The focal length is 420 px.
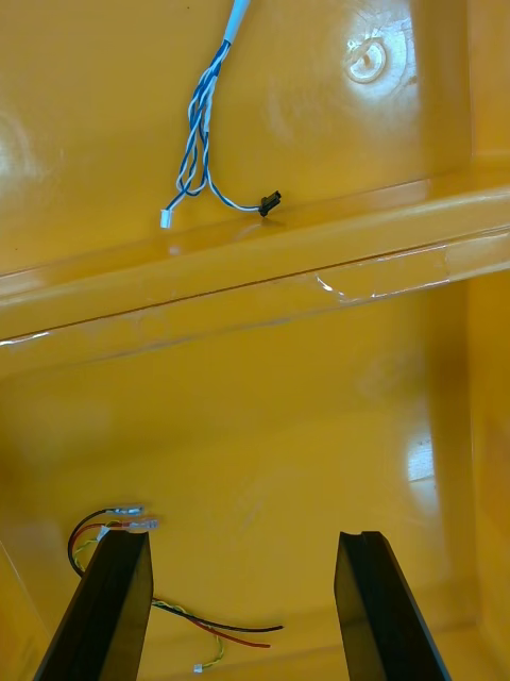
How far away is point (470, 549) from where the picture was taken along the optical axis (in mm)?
280

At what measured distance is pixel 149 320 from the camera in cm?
15.4

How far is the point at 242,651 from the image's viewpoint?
0.300m

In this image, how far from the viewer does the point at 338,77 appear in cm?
18.8

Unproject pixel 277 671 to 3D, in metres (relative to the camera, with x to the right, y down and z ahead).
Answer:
(0.023, 0.241, 0.301)

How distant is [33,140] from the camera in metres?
0.191

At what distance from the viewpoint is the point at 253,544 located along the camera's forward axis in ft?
0.886

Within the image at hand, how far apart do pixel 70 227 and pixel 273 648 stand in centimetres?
31.4

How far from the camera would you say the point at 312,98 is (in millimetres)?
190

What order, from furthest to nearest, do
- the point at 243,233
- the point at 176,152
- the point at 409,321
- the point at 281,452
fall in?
1. the point at 281,452
2. the point at 409,321
3. the point at 176,152
4. the point at 243,233

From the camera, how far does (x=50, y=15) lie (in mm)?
176

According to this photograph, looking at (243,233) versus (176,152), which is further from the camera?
(176,152)

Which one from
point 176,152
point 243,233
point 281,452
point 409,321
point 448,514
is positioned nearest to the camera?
point 243,233

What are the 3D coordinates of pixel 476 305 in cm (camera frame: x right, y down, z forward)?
(12.2, -1.8, 22.1)

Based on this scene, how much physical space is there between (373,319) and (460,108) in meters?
0.108

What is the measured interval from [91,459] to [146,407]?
0.048 m

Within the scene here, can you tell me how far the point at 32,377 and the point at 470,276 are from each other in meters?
0.217

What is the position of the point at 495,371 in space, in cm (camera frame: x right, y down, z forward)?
(13.0, 1.7, 21.7)

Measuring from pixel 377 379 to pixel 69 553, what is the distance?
0.220 meters

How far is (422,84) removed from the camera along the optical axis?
0.625 feet

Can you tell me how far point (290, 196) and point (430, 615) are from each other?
1.000 feet

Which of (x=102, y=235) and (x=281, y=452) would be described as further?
(x=281, y=452)

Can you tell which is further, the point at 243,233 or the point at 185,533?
the point at 185,533
